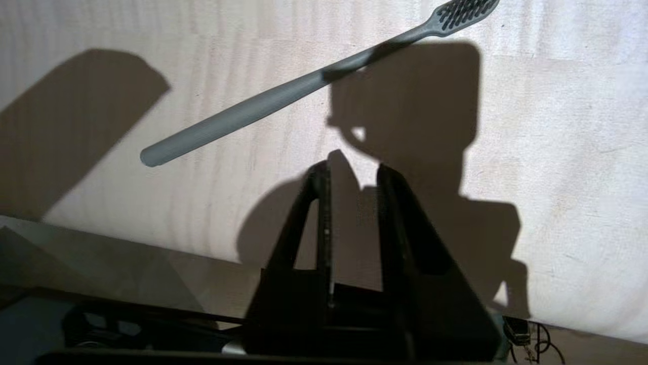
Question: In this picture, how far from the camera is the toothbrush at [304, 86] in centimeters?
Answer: 15.1

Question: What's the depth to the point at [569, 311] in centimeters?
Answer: 15.3

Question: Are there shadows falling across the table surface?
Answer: Yes, several dark shadows.

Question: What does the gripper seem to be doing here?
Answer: It may be getting ready to pick up the grey brush-like object from the table.

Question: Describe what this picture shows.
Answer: A grey toothbrush-shaped object lies on a pale wooden surface marked by dark shadows, with a black two-fingered gripper in the foreground.

